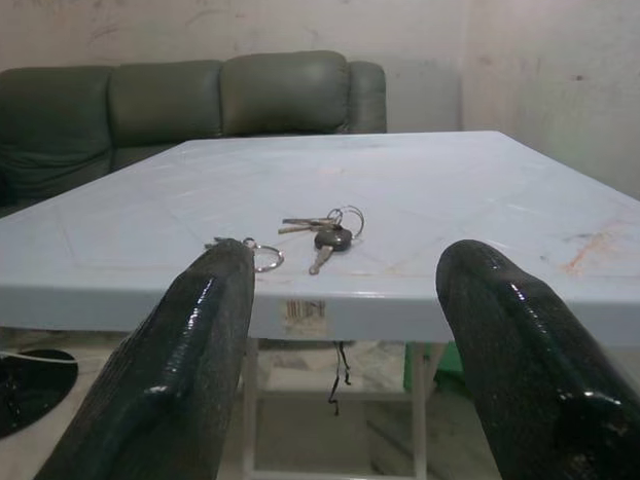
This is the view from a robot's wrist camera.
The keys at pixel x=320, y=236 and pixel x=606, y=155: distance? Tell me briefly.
Roughly 83.0 cm.
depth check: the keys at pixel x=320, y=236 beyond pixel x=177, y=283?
yep
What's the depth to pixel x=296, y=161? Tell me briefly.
That's 77.1 cm.
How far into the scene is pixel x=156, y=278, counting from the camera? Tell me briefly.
The camera is 33.5 cm from pixel x=156, y=278.
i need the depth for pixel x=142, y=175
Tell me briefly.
71.8 cm from the camera.
